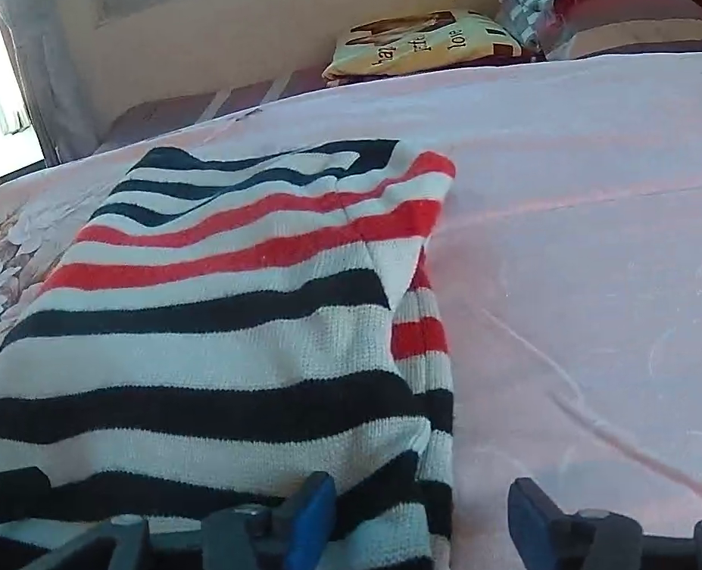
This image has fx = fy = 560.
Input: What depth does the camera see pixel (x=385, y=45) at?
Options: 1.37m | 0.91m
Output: 1.37m
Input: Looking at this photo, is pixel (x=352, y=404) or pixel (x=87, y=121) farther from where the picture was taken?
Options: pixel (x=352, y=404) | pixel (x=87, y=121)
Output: pixel (x=87, y=121)
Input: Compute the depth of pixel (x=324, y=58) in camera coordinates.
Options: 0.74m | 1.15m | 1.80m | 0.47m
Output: 1.80m
